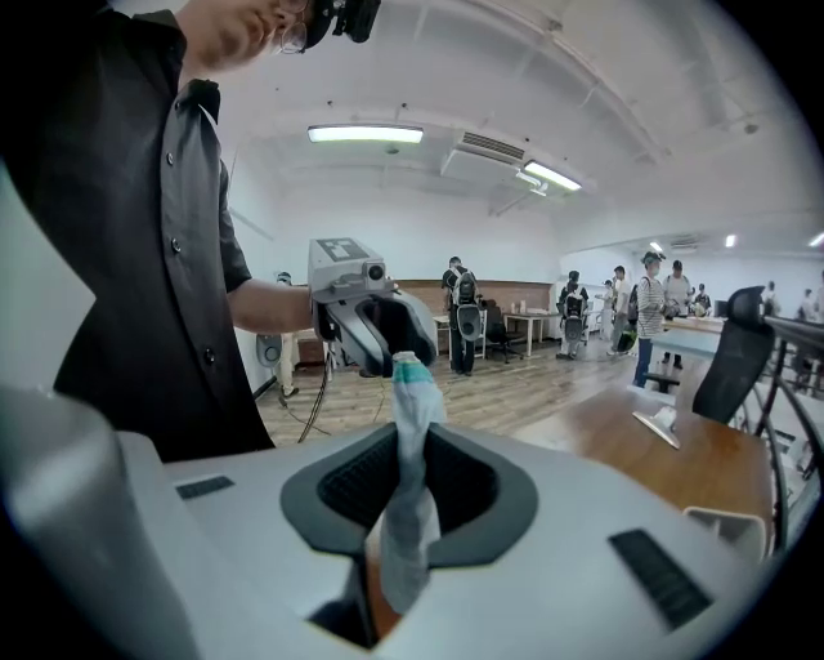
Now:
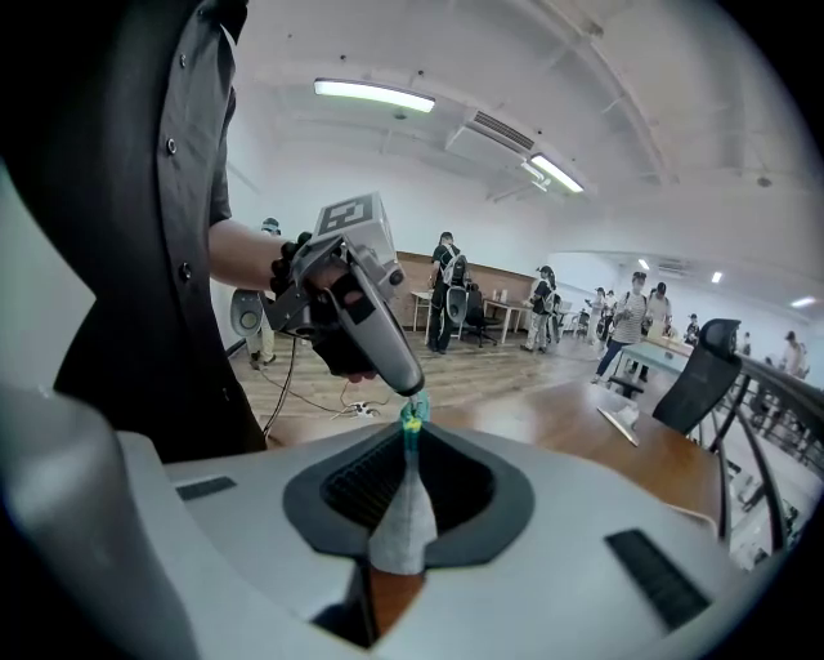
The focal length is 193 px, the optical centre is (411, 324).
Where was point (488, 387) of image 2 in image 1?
[521, 404]
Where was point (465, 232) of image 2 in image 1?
[474, 252]
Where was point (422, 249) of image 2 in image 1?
[433, 275]
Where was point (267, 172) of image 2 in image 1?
[277, 219]
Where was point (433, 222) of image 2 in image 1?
[440, 248]
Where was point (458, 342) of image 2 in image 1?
[484, 361]
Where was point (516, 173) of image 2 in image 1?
[513, 184]
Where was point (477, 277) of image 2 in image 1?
[492, 293]
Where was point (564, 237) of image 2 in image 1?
[572, 238]
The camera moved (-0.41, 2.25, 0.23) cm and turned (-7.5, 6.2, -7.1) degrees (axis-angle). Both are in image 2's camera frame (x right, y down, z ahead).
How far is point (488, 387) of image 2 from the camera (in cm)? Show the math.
In image 1: (521, 404)
Lens distortion: too large to triangulate
Estimated depth ≈ 191.9 cm
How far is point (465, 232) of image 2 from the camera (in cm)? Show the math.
In image 1: (474, 252)
Lens distortion: small
With the camera's turn undone = (474, 252) rotated by (7.5, -6.2, 7.1) degrees = (465, 232)
Shift in x = 465 − 465 = 0 px, too small to triangulate
Estimated depth ≈ 325.8 cm
